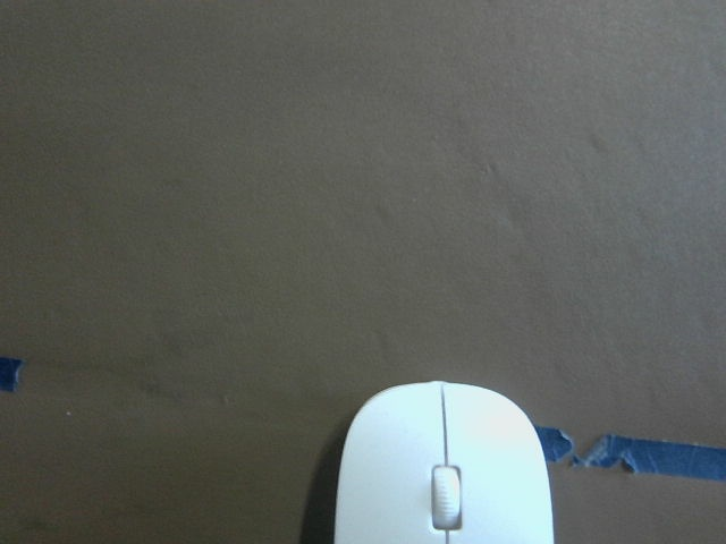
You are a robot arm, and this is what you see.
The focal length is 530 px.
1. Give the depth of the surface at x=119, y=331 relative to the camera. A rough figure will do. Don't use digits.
six inches
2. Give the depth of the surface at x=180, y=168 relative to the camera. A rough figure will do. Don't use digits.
six inches
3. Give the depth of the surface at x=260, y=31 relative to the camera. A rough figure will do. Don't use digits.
six inches
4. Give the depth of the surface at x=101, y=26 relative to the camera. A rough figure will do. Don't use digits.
six inches
